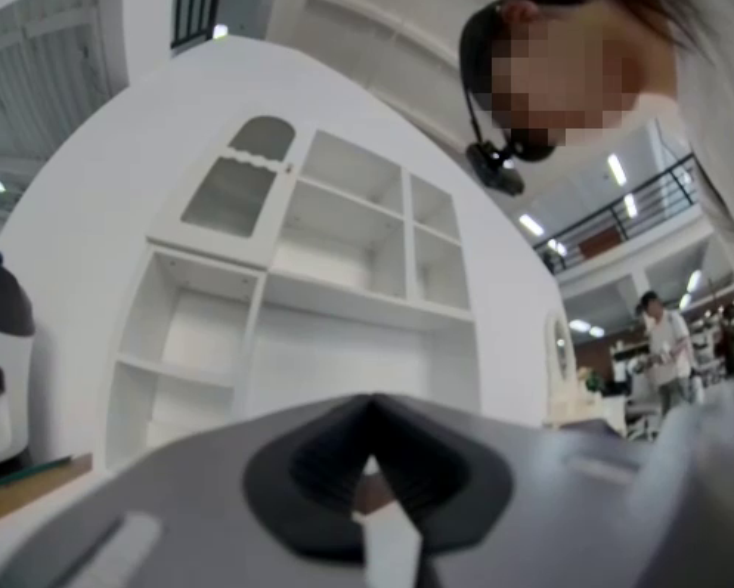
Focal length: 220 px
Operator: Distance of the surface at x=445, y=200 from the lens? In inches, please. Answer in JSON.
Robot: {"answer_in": 39.4}
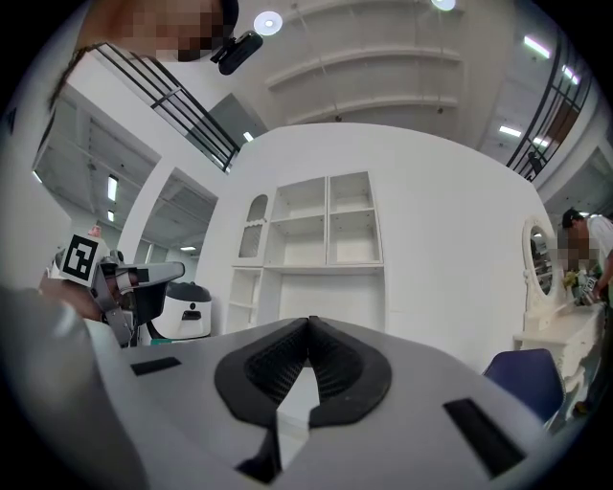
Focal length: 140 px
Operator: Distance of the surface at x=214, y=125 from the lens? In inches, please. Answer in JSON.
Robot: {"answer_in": 74.0}
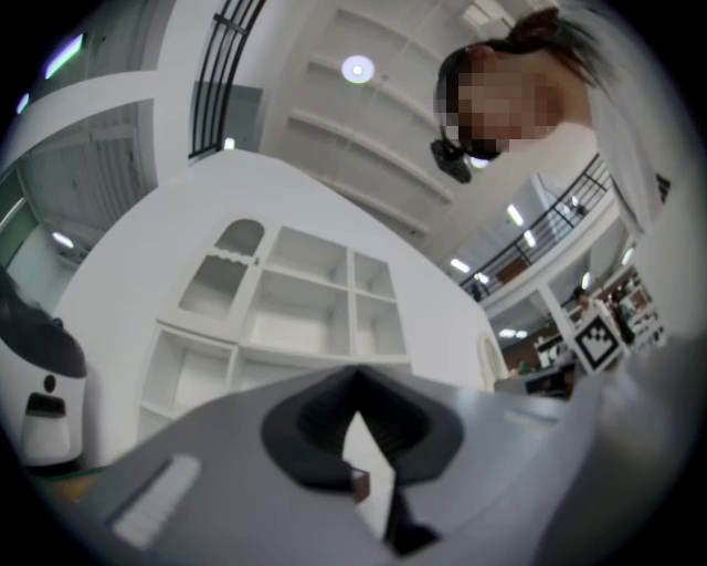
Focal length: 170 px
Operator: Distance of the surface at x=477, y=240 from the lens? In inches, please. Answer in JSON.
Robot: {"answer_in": 222.1}
